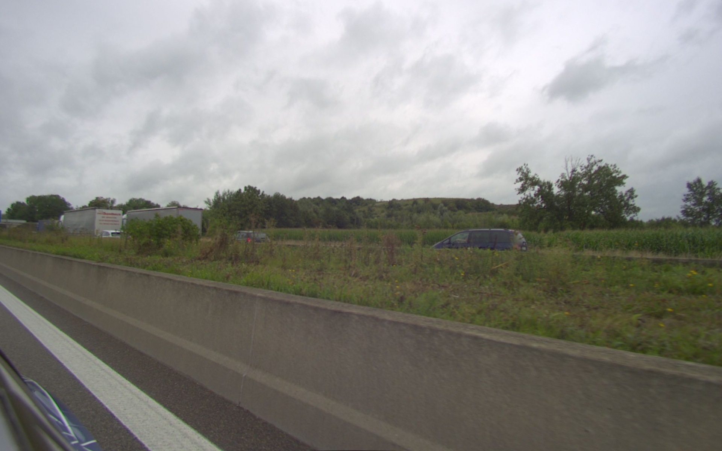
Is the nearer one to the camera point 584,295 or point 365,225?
point 584,295

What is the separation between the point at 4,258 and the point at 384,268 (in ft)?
51.2

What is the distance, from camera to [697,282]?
11.7 feet

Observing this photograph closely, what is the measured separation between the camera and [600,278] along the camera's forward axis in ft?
13.7

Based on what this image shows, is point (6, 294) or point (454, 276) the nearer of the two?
point (454, 276)

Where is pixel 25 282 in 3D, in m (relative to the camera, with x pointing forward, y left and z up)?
(9.86, 8.69, -1.49)

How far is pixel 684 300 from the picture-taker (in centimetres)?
289

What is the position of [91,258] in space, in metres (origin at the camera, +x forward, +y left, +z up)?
(7.35, 5.17, -0.64)

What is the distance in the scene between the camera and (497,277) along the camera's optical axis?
15.0 ft

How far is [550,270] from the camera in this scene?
4.06 meters

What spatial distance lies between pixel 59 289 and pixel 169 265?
10.3 ft

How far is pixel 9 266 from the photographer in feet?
40.8

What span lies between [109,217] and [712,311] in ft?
152

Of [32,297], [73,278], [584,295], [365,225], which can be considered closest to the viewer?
[584,295]

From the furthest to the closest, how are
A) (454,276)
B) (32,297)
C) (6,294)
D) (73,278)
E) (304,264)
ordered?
1. (6,294)
2. (32,297)
3. (73,278)
4. (304,264)
5. (454,276)

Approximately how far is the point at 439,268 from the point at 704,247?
31.2 metres

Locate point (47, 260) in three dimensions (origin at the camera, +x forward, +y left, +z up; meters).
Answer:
(8.79, 7.23, -0.82)

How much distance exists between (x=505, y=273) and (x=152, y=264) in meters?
5.94

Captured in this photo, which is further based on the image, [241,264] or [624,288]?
[241,264]

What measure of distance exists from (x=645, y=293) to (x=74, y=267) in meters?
8.84

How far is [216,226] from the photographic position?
7683 millimetres

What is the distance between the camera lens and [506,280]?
12.7 ft

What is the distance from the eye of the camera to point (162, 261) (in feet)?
24.0
